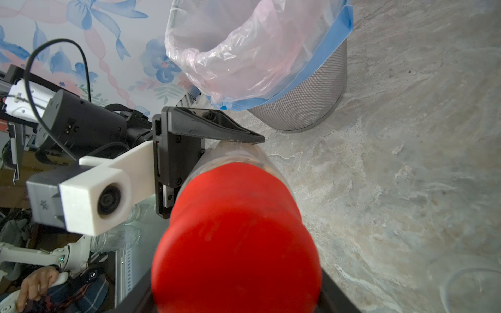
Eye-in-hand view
For the tool tip to get to the red lid @ (225, 238), move it 0.01 m left, 0.04 m up and 0.02 m back.
